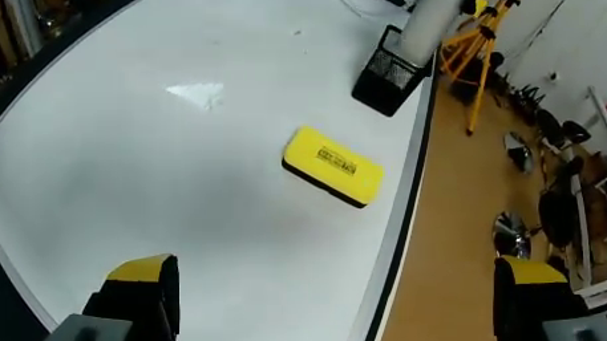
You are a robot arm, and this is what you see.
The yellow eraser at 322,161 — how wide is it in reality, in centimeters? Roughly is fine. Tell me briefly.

The estimated width of the yellow eraser at 322,161 is 5 centimeters.

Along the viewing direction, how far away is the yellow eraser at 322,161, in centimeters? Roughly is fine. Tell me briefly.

Seen from the camera, the yellow eraser at 322,161 lies at a depth of 31 centimeters.

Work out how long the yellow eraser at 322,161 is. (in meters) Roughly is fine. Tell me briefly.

The overall length of the yellow eraser at 322,161 works out to 0.11 meters.

